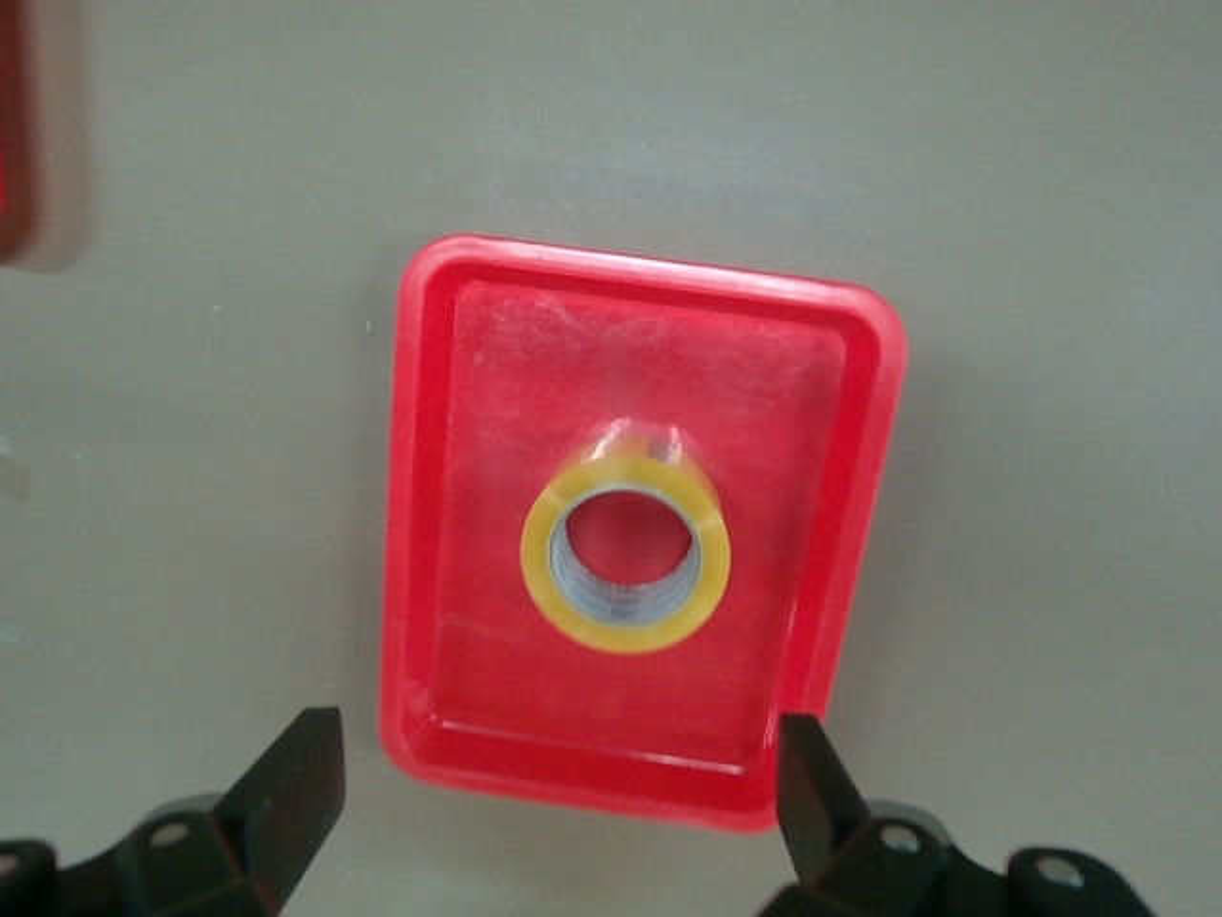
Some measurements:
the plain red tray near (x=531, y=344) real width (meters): 0.26
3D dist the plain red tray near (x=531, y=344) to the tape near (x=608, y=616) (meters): 0.16
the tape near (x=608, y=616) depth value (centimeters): 41
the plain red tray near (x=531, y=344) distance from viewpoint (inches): 16
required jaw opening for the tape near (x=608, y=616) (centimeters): 11
